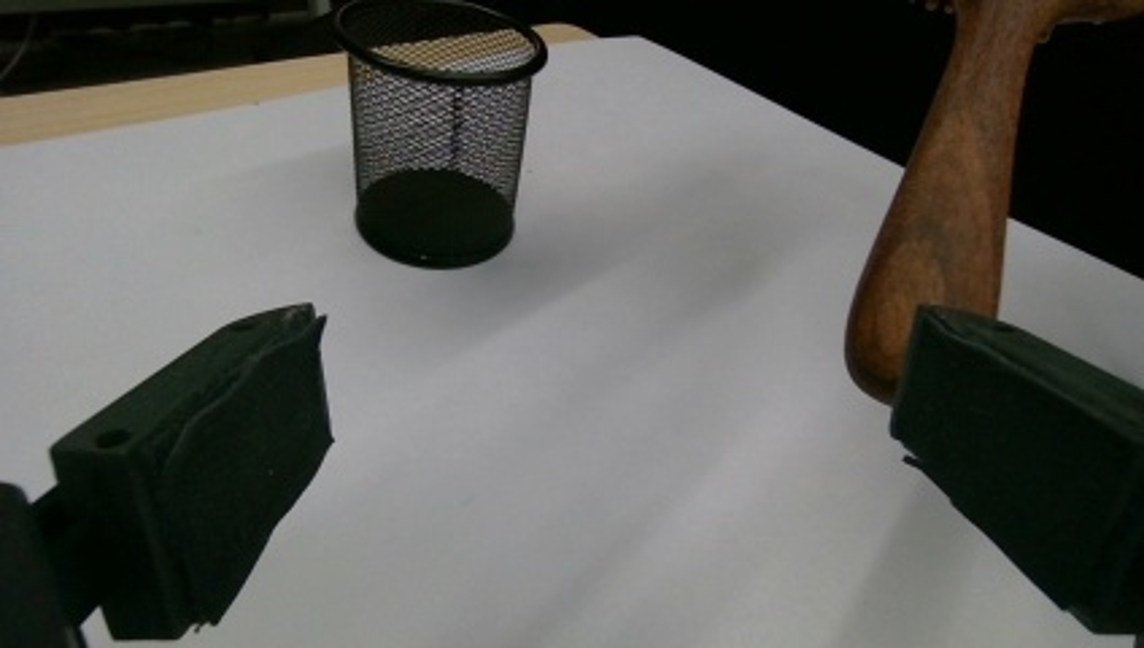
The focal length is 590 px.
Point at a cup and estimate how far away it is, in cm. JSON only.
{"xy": [422, 195], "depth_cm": 26.3}
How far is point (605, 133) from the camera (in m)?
0.43
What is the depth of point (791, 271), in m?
0.35
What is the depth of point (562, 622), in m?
0.18
